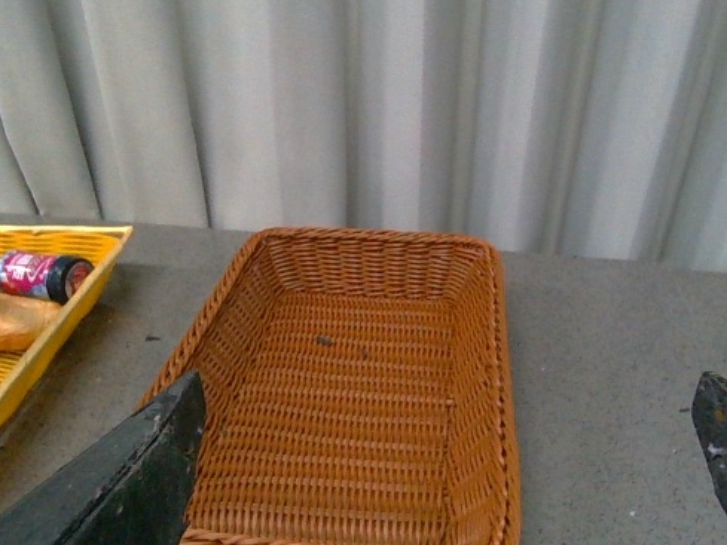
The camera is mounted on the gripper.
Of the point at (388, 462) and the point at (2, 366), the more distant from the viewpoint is the point at (2, 366).
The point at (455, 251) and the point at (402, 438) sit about 8.3in from each other.
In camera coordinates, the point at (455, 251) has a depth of 22.8in.
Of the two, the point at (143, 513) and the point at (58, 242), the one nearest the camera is the point at (143, 513).
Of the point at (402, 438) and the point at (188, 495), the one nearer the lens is the point at (188, 495).
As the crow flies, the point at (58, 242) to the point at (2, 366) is 5.8in.
